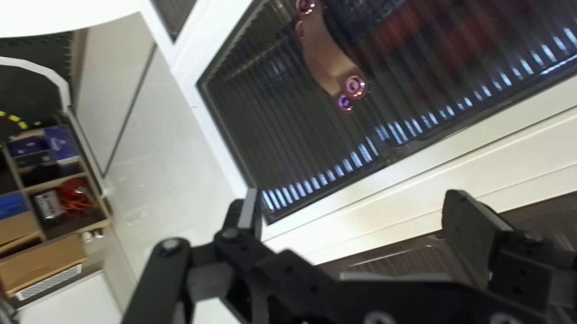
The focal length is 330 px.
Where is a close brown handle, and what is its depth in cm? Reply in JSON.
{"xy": [335, 71], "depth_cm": 27.5}
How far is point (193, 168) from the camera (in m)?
1.220
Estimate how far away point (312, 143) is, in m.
0.334
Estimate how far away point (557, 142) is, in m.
0.203
